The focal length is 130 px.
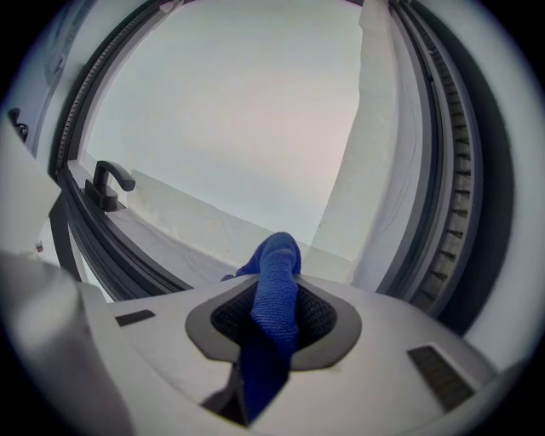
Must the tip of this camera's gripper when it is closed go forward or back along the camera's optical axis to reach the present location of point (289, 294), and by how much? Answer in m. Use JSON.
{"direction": "back", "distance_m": 0.029}

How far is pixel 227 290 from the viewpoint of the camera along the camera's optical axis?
76mm

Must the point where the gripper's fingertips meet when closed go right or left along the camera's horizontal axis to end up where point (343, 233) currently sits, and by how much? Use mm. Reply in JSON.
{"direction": "right", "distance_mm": 76}

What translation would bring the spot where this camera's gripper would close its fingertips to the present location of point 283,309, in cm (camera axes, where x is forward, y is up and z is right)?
(-3.8, -0.5, 1.2)

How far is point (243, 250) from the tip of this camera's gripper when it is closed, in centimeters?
3.6

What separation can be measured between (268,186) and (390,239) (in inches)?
4.84

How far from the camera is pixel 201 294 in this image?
0.066 m

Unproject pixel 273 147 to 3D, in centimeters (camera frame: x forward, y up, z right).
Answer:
(11.4, 6.3, -0.1)

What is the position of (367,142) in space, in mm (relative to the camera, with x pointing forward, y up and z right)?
(107, 75, 97)

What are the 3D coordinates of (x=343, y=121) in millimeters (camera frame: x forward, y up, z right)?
(107, 97, 71)

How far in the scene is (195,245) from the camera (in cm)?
12.9

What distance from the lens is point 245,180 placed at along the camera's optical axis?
0.119 m

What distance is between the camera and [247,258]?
0.419ft

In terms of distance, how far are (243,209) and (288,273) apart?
7.1cm

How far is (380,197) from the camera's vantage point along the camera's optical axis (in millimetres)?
110

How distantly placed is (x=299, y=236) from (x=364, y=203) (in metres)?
0.074

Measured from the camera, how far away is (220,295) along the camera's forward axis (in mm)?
69

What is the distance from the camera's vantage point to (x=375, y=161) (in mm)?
108

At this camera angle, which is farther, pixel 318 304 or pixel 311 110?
pixel 311 110

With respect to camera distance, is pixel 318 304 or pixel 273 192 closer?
pixel 318 304

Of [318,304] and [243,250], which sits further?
[243,250]

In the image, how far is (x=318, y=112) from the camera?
108 millimetres

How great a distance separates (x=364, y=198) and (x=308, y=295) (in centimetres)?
10.4

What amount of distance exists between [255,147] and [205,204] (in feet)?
0.252

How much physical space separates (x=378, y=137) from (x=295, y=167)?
102mm
